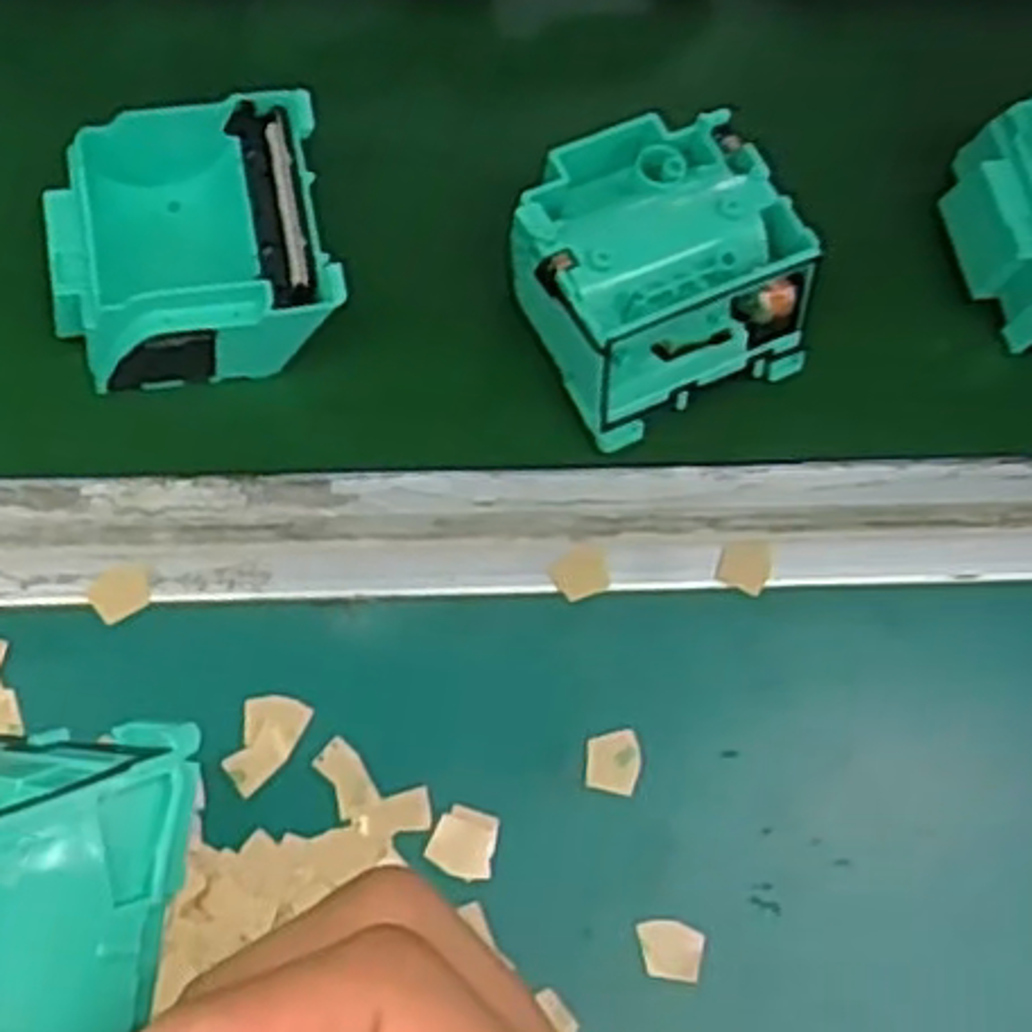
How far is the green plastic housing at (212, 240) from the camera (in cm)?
39.2
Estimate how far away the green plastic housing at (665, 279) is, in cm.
39.9
